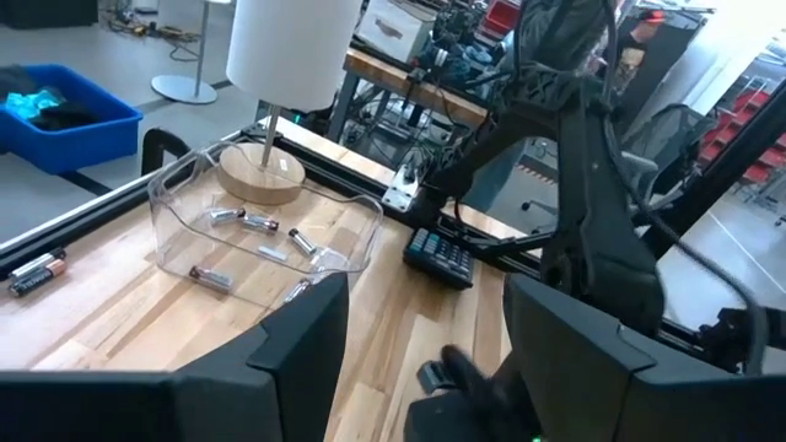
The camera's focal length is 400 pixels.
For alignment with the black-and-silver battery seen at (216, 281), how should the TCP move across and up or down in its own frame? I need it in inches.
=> Go 9.1 in to the left and 6.9 in down.
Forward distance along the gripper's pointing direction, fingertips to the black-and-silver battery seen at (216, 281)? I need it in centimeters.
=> 33.4 cm in the pointing direction.
